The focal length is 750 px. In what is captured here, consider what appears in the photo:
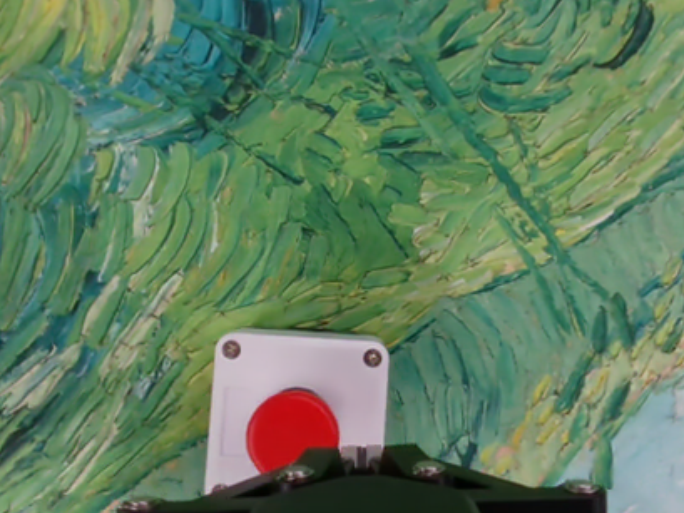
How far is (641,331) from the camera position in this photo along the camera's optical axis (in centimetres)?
37.6

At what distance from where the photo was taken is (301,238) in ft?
1.248

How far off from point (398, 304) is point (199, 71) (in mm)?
154

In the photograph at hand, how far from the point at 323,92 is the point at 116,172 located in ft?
0.365

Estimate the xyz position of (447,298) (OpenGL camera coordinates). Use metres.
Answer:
(0.053, -0.021, -0.378)

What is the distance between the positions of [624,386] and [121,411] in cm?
25.1

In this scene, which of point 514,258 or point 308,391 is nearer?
point 308,391

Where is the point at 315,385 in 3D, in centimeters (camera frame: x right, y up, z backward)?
(-1.1, -5.3, -31.0)

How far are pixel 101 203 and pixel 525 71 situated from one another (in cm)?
22.3

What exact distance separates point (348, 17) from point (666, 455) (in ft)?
0.892

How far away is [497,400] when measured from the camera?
1.233ft

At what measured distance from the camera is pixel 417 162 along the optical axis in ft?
1.249

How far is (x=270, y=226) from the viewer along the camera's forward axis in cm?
38.1

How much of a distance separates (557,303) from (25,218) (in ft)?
0.883

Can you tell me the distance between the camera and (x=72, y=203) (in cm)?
38.2

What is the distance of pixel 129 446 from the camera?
0.378 metres

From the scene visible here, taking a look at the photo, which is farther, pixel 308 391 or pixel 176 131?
pixel 176 131

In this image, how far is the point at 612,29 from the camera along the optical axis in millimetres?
381

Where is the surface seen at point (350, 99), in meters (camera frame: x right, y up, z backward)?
(0.004, 0.079, -0.382)

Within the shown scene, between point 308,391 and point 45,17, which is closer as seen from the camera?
point 308,391

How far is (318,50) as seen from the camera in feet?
1.258
